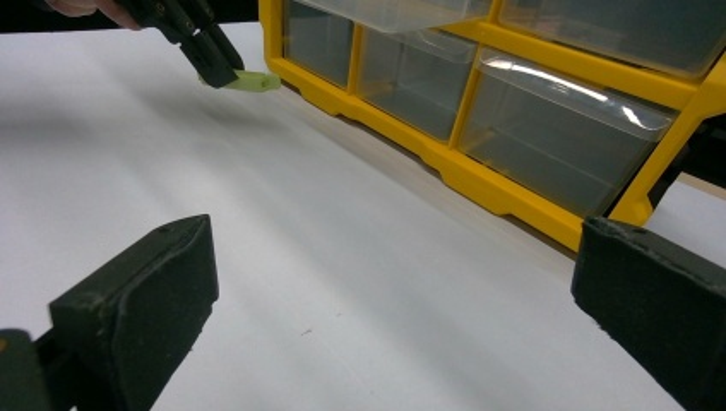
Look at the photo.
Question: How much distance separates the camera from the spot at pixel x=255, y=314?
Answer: 19 cm

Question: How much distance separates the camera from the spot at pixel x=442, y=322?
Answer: 20 cm

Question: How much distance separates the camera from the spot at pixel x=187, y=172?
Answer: 27 cm

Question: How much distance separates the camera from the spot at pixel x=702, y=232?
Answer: 30 cm

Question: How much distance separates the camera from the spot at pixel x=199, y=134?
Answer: 32 cm

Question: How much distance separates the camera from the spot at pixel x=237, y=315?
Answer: 19 cm

